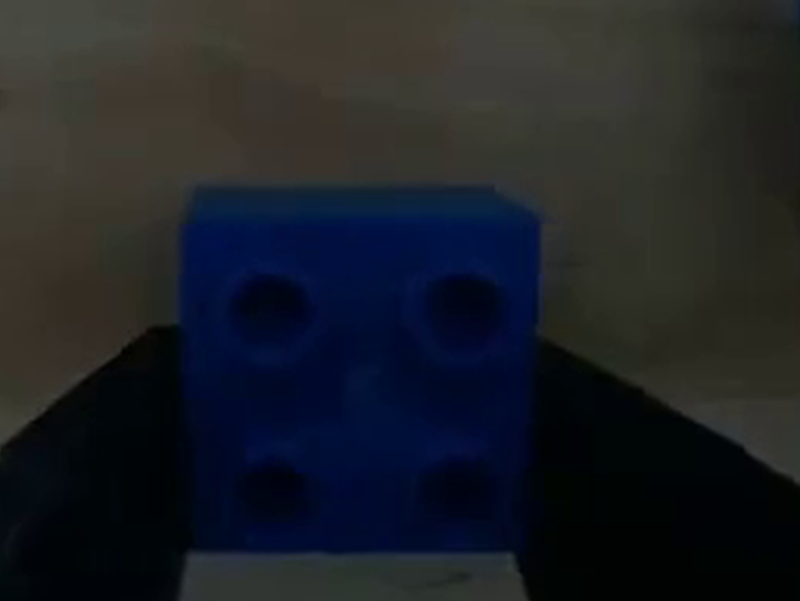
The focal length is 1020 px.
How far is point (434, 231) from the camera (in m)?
0.088
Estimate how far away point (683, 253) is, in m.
0.107
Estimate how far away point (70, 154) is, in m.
0.106
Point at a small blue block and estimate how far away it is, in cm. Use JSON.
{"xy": [353, 284], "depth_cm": 8.8}
